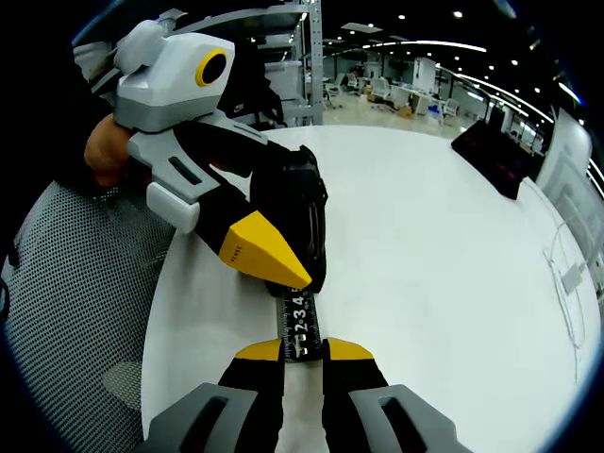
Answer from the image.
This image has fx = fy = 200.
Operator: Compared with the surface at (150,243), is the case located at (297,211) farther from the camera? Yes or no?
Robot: no
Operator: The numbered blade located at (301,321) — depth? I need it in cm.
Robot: 11.8 cm
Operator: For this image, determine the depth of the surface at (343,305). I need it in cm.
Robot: 14.6 cm
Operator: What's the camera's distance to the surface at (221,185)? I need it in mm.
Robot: 103 mm
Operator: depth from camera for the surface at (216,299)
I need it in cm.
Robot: 15.2 cm
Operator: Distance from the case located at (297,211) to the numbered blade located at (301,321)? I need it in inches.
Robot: 2.7 in
